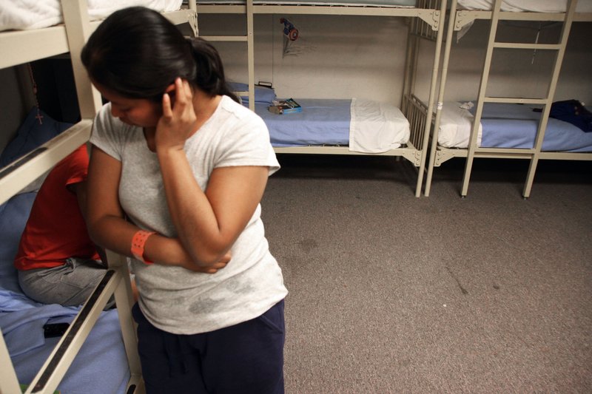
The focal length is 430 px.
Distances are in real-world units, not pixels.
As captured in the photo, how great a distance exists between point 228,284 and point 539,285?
190 cm

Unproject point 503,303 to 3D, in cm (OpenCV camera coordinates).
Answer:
(99, 51, 207)

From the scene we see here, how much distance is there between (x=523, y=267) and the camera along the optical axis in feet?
7.66

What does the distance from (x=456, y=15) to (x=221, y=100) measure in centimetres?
240

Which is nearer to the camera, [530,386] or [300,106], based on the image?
[530,386]

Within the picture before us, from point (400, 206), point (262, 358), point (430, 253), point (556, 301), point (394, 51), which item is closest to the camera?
point (262, 358)

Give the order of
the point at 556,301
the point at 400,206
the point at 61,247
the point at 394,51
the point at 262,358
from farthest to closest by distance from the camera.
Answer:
1. the point at 394,51
2. the point at 400,206
3. the point at 556,301
4. the point at 61,247
5. the point at 262,358

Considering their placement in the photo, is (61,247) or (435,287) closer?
(61,247)

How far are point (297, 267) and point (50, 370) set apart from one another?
1.53 m

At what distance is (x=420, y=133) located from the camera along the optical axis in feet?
10.8

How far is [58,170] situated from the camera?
51.6 inches

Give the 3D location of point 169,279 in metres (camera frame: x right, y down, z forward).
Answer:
(-0.26, 0.17, 0.90)

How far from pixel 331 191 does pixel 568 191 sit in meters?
1.78

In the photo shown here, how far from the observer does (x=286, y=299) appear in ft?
6.80

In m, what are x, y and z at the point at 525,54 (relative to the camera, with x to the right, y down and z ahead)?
(1.98, -1.23, 3.74)

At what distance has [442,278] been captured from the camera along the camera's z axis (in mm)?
2246

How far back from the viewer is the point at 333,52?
12.2 ft

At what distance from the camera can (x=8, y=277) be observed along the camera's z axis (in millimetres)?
1580

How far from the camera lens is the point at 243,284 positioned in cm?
92

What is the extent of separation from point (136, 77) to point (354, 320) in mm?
1548

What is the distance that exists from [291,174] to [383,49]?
1.36 meters

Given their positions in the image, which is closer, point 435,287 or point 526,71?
point 435,287

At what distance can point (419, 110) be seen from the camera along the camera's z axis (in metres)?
3.34
